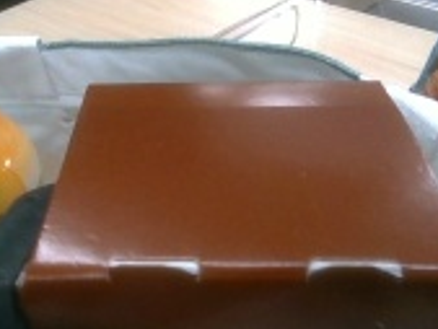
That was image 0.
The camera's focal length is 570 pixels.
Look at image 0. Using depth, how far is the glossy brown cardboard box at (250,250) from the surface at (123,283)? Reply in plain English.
Approximately 1.6 centimetres.

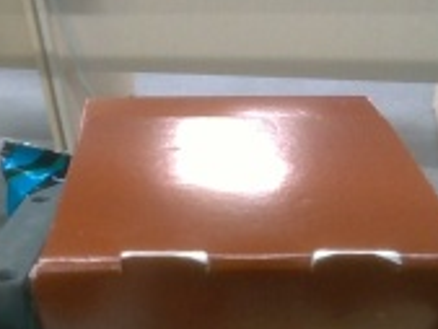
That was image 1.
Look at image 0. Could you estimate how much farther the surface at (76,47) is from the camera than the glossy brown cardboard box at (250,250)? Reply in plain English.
16.1 centimetres, approximately.

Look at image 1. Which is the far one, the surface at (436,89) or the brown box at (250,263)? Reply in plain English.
The farther one is the surface at (436,89).

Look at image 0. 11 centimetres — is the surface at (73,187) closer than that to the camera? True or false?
True.

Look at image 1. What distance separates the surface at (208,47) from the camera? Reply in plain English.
About 149.5 centimetres.

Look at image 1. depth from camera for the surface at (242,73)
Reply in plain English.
151.9 centimetres.

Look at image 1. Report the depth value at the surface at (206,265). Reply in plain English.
Approximately 6.8 centimetres.

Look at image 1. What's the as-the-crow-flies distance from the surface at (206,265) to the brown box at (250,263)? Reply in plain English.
0.5 centimetres or so.

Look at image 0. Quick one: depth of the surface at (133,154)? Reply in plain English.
Roughly 8.8 centimetres from the viewpoint.

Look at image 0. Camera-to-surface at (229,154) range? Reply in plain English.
About 8.9 centimetres.

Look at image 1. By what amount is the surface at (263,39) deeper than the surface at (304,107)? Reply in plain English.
Approximately 135.1 centimetres.

